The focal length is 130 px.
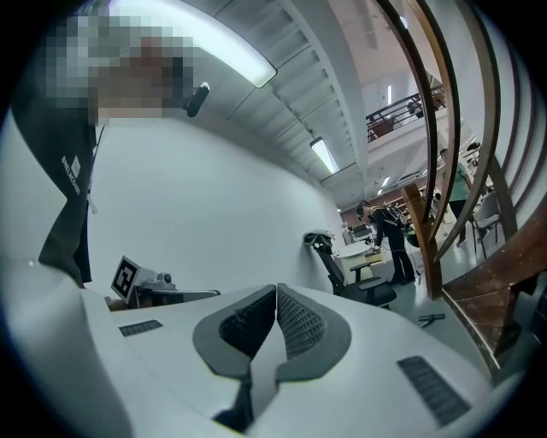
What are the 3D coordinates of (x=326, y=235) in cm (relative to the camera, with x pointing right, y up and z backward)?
(48.0, -15.4, -115.4)

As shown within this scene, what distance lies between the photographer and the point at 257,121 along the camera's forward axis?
4.488ft

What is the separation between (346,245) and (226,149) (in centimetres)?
357.1

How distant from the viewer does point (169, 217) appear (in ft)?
1.818

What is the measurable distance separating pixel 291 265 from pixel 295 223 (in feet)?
1.689

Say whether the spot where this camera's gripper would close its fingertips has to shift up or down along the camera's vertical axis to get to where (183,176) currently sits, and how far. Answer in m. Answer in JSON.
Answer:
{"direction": "up", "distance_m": 0.315}

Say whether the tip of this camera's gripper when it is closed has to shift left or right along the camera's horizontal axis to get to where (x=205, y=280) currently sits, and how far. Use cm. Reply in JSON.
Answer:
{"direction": "left", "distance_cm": 35.7}

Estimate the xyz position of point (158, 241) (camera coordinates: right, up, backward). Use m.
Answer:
(-0.550, -0.106, -0.481)

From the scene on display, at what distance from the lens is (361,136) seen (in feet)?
5.568

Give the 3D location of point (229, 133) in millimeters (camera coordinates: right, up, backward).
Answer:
(-481, 900, -1161)

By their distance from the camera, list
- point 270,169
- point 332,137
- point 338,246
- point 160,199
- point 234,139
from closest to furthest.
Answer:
point 160,199, point 234,139, point 270,169, point 332,137, point 338,246

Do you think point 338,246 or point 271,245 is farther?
point 338,246

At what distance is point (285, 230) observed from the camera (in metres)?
1.292

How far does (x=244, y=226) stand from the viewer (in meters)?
0.916

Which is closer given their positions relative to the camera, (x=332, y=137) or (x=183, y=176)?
(x=183, y=176)

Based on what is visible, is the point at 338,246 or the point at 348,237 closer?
the point at 338,246

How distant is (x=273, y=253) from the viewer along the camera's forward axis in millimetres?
1043

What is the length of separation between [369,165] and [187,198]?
380.2 cm

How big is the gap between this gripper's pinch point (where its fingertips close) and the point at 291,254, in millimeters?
1162

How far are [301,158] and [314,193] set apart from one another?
746 mm

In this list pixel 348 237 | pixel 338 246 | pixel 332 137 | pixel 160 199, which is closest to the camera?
pixel 160 199

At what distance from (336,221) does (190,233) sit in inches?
133.90

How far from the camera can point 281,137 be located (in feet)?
5.651

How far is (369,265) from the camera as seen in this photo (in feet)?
4.378

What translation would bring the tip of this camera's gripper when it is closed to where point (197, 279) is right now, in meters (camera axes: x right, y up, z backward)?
(-0.385, -0.250, -0.454)

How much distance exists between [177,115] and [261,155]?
99.4 centimetres

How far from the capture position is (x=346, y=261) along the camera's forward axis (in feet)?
5.683
